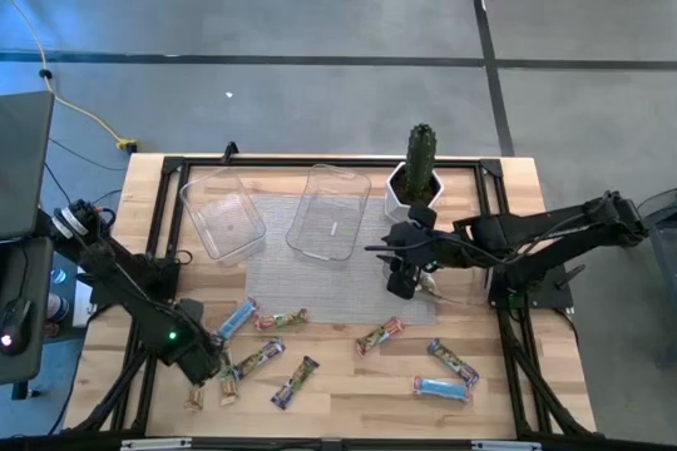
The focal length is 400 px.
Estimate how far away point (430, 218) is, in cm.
80.7
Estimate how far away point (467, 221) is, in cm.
67.6
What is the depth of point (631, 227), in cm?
67.8
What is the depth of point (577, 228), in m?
0.642
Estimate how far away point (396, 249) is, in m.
0.720
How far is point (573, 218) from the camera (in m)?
0.648
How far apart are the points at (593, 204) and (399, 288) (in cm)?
35.0
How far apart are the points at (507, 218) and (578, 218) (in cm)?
11.2
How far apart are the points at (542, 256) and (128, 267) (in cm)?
88.5
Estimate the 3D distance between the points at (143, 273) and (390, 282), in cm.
54.4
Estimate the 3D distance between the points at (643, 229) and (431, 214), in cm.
35.2
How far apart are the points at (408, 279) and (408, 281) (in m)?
0.002
